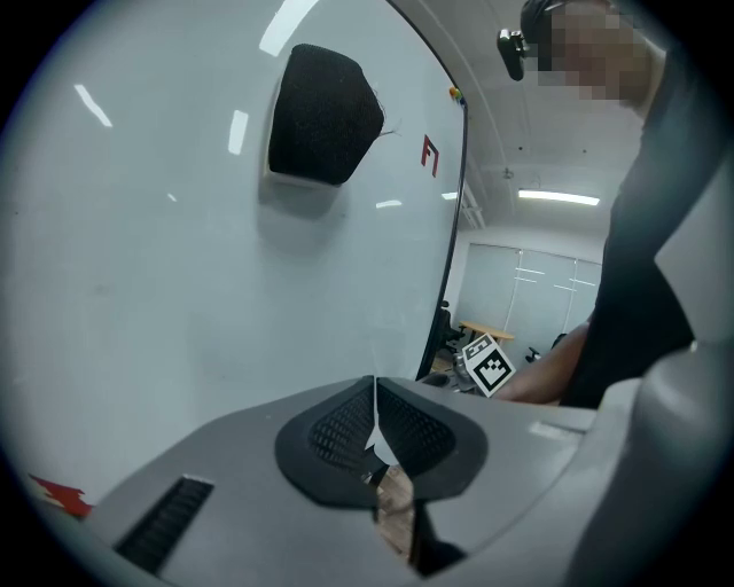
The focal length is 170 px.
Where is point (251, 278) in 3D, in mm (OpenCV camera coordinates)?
(-83, -11, 109)

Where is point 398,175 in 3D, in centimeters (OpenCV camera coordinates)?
(3.6, -14.4, 18.7)

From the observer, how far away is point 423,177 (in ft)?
0.730

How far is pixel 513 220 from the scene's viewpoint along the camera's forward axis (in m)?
2.824

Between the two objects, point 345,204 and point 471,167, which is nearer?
point 345,204

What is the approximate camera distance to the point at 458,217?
0.337 m

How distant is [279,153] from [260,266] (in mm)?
75

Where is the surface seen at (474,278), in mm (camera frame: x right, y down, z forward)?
(2154, -312, 3232)

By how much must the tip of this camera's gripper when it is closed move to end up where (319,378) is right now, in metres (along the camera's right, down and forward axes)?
(-0.062, 0.040, 0.063)

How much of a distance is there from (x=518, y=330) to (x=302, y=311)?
388.3 cm

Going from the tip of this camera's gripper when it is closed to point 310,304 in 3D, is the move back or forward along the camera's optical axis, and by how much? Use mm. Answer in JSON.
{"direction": "forward", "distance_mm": 38}

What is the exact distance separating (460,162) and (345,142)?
361mm

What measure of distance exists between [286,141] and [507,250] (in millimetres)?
4047

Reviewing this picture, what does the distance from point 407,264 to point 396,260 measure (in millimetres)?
28

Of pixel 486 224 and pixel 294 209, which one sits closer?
pixel 294 209

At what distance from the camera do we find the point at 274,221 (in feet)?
0.365

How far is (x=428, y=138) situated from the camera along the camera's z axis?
21.1cm

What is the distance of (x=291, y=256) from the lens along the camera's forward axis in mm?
127

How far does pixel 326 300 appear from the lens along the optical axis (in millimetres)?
159

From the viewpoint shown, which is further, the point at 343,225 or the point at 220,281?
the point at 343,225

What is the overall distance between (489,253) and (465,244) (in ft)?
1.782

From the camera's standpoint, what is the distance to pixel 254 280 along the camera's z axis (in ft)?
0.364

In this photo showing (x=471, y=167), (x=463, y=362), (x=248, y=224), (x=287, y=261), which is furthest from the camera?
(x=471, y=167)

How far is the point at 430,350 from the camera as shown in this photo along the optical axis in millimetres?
360

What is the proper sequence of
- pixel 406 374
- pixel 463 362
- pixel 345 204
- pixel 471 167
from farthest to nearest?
pixel 471 167, pixel 406 374, pixel 463 362, pixel 345 204

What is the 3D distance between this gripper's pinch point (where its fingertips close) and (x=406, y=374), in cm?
24.7

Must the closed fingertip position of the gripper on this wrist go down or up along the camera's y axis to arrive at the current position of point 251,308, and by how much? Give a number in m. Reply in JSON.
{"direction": "up", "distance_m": 0.042}
